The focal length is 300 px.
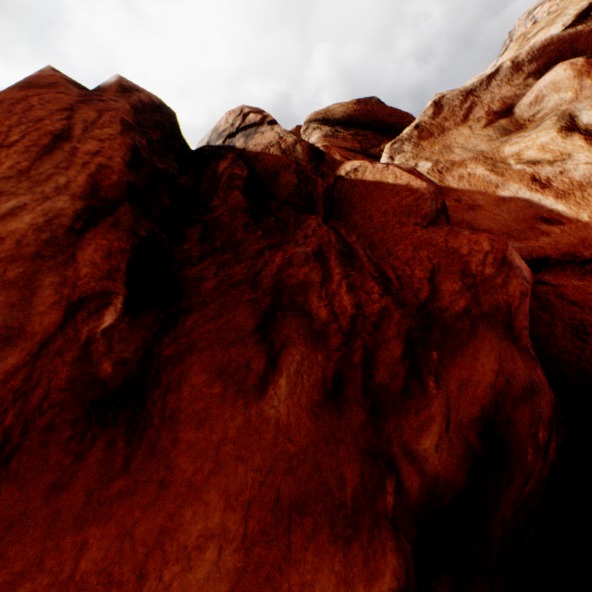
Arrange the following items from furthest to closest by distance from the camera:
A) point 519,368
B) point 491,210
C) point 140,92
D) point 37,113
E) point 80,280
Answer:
point 491,210
point 140,92
point 519,368
point 37,113
point 80,280

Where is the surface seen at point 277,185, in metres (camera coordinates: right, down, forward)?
(-0.37, -2.16, 5.78)

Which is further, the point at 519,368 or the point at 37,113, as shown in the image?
the point at 519,368

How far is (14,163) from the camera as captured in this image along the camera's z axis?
2.87m

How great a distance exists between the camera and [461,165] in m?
7.84

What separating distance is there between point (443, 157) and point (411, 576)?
29.3 feet

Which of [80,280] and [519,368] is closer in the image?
[80,280]

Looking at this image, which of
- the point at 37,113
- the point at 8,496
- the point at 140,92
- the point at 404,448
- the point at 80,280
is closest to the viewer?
the point at 8,496

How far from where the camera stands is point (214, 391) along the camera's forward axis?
220 centimetres

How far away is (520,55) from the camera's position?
25.6 feet

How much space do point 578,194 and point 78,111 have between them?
30.3 feet

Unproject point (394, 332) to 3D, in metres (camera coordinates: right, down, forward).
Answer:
(1.08, 0.40, 3.24)

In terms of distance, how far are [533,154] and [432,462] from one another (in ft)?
26.2

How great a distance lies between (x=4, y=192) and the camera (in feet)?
8.96

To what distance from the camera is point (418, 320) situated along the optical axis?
11.2ft

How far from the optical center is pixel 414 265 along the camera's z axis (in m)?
4.13

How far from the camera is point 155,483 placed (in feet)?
5.85

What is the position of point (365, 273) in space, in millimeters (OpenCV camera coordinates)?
(900, -292, 3814)

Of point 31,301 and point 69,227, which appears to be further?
point 69,227

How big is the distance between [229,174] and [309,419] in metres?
4.45

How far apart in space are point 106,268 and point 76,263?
0.25 meters

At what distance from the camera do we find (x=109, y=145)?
11.1 feet

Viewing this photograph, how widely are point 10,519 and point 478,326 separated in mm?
4447
